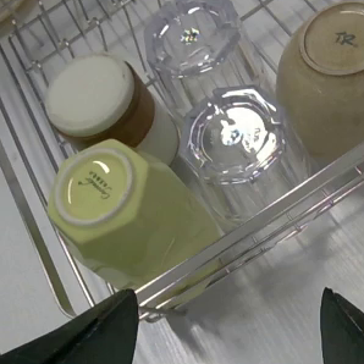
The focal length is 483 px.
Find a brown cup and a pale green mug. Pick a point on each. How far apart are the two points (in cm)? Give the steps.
Brown cup: pixel (101, 101), depth ~ 31.6 cm
Pale green mug: pixel (123, 208), depth ~ 25.3 cm
Offset in the image plane ~ 8.1 cm
Depth offset = 31.6 - 25.3 = 6.3 cm
Straight-line distance = sqrt(offset in the image plane**2 + depth offset**2) = sqrt(8.1**2 + 6.3**2) = 10.3 cm
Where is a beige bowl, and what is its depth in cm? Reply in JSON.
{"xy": [353, 76], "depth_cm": 30.0}
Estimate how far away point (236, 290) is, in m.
0.369
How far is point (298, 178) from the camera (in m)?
0.300
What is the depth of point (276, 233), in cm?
35.3
